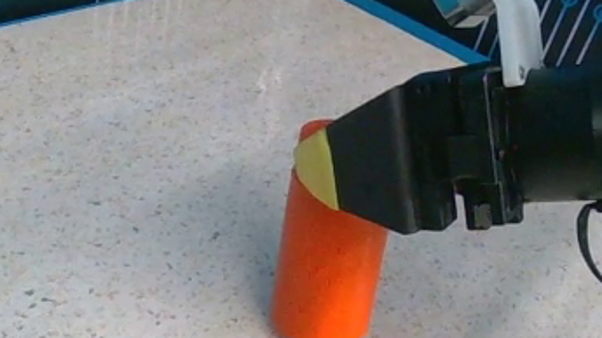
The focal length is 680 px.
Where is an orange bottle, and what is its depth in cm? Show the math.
Location: (327, 265)
Endpoints: (278, 257), (380, 275)
Span in pixels = sqrt((380 - 278)^2 + (275 - 257)^2) = 104 px
Real span: about 5.0 cm
Distance from the camera = focal length * real span / span in pixels = 680 * 5.0 / 104 = 32.7 cm
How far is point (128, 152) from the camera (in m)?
0.456
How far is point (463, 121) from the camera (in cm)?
26.0
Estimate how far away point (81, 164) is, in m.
0.435
